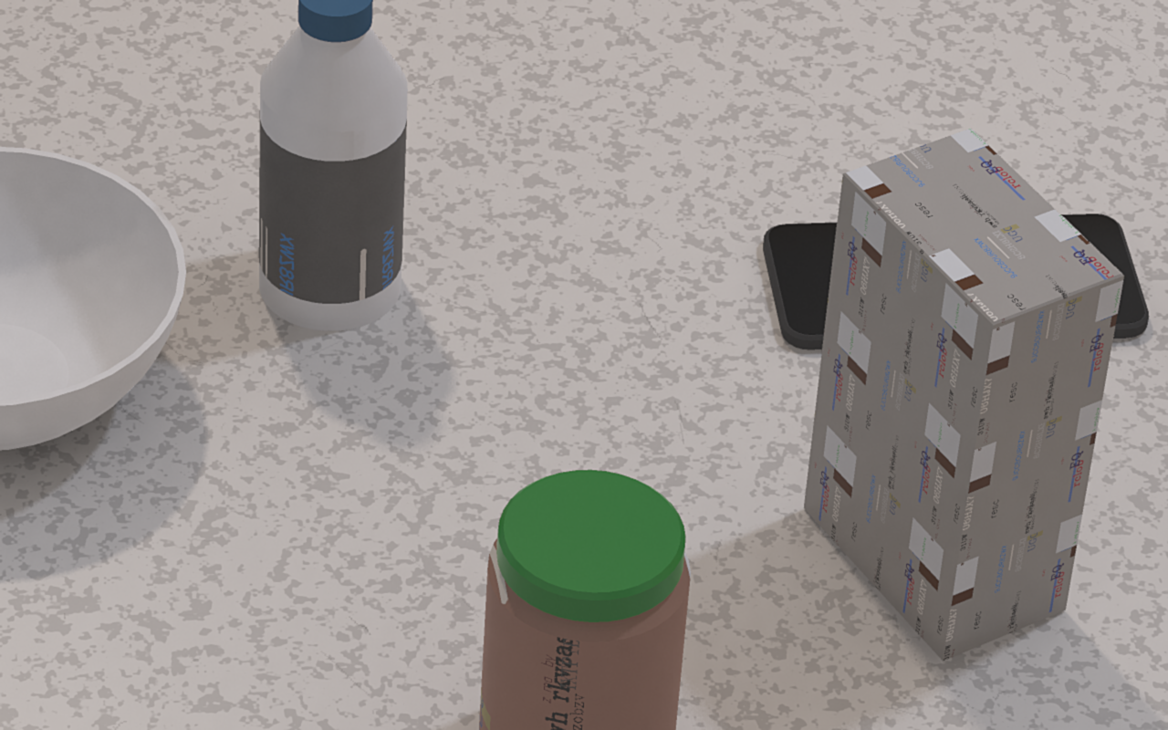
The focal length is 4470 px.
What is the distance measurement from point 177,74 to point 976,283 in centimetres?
48.9

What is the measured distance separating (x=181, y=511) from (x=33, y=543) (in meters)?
0.061

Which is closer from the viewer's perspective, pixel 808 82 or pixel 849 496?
pixel 849 496

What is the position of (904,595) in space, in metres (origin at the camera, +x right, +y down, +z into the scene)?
(0.126, 0.090, 1.752)

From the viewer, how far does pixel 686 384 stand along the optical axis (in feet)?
6.091

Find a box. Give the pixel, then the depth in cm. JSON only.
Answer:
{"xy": [959, 391], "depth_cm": 166.3}

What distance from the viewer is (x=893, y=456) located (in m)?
1.724

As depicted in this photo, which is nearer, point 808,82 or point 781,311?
point 781,311

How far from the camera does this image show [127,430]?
181.8 centimetres

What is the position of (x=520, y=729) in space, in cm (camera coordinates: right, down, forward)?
(-2.3, 13.4, 164.7)

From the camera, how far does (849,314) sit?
5.636ft

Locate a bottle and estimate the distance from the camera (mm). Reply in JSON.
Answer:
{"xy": [332, 171], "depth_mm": 1812}

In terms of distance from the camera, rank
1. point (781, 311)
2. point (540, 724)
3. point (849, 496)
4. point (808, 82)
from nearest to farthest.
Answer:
1. point (540, 724)
2. point (849, 496)
3. point (781, 311)
4. point (808, 82)

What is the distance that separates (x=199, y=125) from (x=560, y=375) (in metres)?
0.223

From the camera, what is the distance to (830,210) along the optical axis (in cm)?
194.7

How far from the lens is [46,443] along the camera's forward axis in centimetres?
180.9

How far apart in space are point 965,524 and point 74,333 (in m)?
0.396

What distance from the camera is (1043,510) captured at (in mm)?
1716

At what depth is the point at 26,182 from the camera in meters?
1.859
